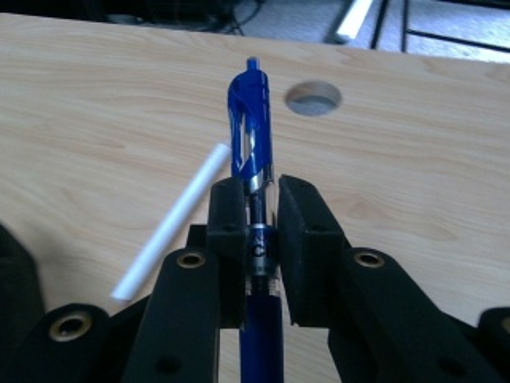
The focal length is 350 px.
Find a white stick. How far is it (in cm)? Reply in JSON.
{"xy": [147, 259], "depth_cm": 22.5}
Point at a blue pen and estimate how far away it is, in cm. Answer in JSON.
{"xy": [247, 90], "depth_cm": 11.8}
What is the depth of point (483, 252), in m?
0.20
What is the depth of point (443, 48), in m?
1.17
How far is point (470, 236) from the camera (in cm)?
21.0
